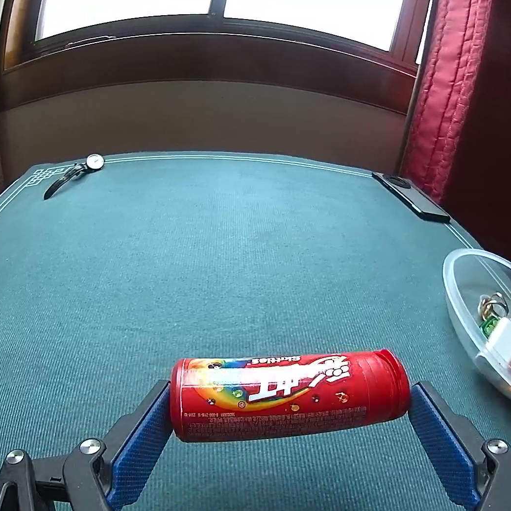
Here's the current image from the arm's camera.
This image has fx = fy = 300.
Question: Guess how far the red candy tube is from the lens.
a) 0.050 m b) 0.098 m
Answer: b)

Question: Could you estimate how far the black phone is from the camera?
a) 2.199 m b) 4.634 m c) 1.044 m d) 0.495 m
Answer: d)

Question: How wide do my fingers need to spread to hold the red candy tube?
a) 0.009 m b) 0.029 m c) 0.005 m d) 0.016 m
Answer: b)

